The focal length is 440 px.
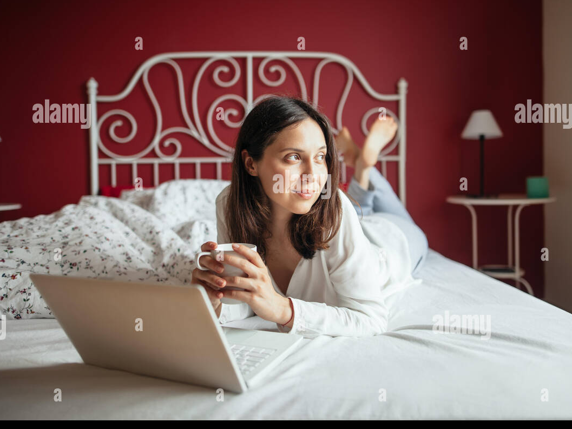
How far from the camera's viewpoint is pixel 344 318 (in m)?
0.91

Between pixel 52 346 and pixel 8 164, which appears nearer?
pixel 52 346

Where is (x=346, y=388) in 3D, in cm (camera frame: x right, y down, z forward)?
(9, 27, 67)

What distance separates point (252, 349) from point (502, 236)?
2357 mm

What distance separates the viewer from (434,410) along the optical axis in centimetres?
61

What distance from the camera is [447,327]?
936mm

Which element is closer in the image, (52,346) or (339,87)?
(52,346)

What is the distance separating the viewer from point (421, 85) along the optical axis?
8.52ft

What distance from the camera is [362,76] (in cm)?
258

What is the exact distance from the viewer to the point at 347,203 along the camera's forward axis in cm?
105

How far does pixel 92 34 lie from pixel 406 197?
2.09 m

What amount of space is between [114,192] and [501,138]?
2.31 metres

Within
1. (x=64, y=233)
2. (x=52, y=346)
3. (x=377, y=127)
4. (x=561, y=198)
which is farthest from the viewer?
(x=561, y=198)

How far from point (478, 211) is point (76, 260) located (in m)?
2.28

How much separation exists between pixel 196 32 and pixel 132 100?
0.55 meters

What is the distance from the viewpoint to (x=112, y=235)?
143 cm

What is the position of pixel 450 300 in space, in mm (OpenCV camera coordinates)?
(461, 241, 1211)

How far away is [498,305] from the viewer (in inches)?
44.2

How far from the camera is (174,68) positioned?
2.58 meters

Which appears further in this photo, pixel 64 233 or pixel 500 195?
pixel 500 195

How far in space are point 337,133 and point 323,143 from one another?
1583mm

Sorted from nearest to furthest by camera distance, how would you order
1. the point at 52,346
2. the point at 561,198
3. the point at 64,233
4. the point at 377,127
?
1. the point at 52,346
2. the point at 64,233
3. the point at 377,127
4. the point at 561,198

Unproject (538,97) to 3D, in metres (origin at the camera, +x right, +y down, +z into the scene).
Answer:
(1.54, -0.72, 2.61)
